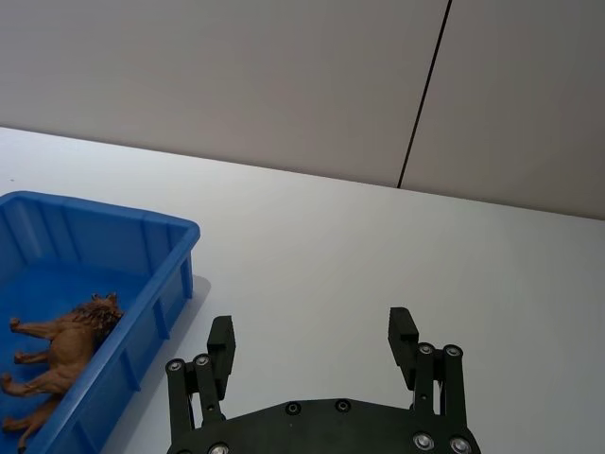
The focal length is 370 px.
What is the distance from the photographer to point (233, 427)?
0.361ft

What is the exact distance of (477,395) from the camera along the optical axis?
0.296 meters

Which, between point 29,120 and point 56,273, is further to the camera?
point 29,120

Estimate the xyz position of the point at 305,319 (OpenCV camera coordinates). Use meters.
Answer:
(0.004, 0.085, 0.344)

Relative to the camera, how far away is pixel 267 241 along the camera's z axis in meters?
0.425

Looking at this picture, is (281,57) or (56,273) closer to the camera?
(56,273)

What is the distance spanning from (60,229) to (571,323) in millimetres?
501

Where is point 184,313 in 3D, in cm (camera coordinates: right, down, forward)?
(-10.4, 7.7, 33.2)

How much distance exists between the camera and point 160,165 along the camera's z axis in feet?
1.767

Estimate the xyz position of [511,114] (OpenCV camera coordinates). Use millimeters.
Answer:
(273, -146, 479)

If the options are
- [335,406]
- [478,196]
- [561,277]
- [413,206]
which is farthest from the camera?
[478,196]

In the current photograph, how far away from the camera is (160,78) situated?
1.708ft

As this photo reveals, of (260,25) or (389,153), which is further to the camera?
(389,153)

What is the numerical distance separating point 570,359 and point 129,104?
2.041ft

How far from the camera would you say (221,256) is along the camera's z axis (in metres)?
0.398

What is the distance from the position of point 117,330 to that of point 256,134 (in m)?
0.382

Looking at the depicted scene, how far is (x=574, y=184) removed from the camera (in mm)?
519

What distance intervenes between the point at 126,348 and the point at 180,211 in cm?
24.4

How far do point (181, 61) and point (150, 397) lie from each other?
42.5cm

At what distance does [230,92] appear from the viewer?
1.699ft

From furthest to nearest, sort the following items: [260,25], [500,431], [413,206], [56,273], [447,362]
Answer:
[413,206], [260,25], [56,273], [500,431], [447,362]

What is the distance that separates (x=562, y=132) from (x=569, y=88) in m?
0.057

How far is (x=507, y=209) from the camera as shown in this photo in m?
0.524
